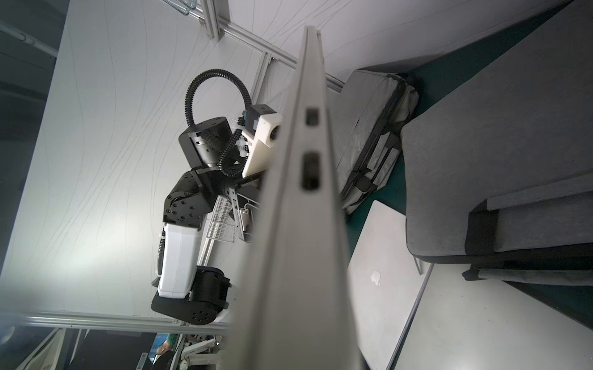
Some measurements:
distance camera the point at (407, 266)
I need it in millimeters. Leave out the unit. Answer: 423
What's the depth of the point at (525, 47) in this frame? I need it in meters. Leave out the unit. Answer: 0.319
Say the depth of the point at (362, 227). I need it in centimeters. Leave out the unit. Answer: 59.4
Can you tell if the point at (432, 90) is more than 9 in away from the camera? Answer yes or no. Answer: Yes
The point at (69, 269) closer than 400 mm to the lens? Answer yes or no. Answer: No
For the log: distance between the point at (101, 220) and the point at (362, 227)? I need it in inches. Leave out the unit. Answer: 33.5
